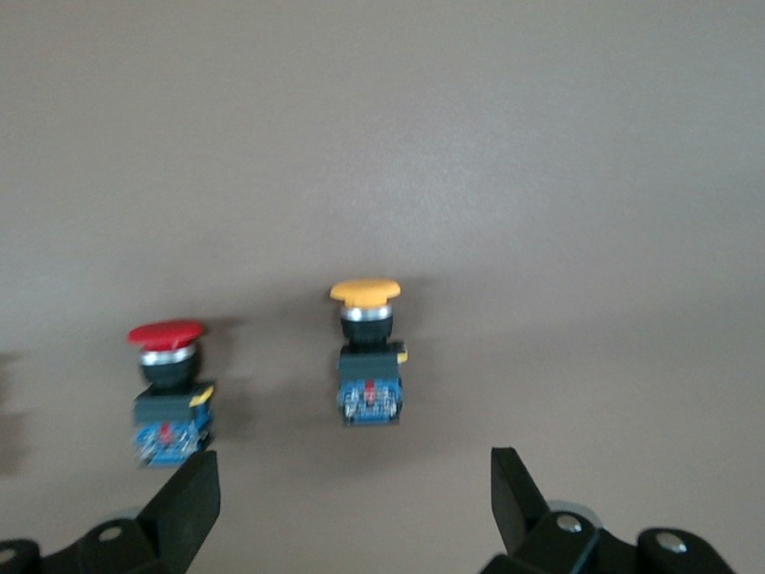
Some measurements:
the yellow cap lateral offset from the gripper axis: 0.002m to the right.
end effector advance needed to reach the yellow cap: 0.100m.
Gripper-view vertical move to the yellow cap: Up.
